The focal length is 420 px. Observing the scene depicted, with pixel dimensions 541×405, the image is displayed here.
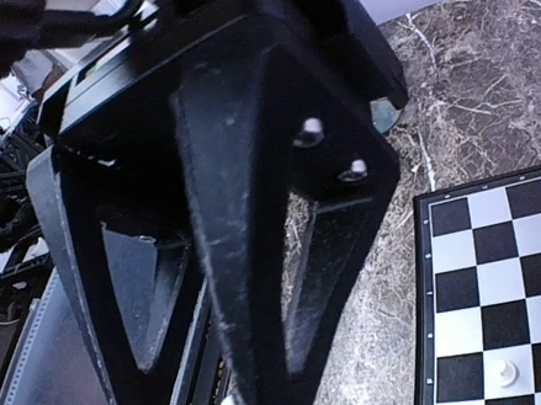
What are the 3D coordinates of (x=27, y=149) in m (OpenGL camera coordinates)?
(-2.026, 0.475, -3.132)

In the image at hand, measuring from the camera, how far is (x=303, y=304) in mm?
95

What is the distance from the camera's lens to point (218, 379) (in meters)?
0.36

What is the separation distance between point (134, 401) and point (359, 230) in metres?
0.07

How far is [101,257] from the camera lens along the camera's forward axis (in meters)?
0.10

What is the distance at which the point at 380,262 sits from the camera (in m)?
0.34

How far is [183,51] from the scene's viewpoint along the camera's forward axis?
0.250 ft

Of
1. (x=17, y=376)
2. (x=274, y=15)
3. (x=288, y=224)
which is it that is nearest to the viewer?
(x=274, y=15)

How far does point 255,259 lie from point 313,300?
0.03 meters

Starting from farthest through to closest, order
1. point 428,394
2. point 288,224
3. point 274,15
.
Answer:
point 288,224 → point 428,394 → point 274,15

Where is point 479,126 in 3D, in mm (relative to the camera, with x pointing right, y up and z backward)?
(196, 74, -360)

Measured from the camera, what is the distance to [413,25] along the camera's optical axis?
52.7 cm

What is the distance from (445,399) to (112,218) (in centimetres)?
22.3

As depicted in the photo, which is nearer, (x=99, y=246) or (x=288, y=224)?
(x=99, y=246)

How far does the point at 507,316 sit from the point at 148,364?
22.6 cm

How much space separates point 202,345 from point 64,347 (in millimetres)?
285

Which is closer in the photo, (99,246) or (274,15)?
(274,15)

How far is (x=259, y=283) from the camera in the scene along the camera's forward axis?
7.3 centimetres

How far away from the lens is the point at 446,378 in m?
0.23

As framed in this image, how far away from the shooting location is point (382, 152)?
0.10 meters

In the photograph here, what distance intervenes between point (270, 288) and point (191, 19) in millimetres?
55

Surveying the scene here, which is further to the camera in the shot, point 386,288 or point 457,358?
point 386,288

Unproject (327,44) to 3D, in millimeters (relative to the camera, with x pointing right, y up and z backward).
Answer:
(13, 37, -93)
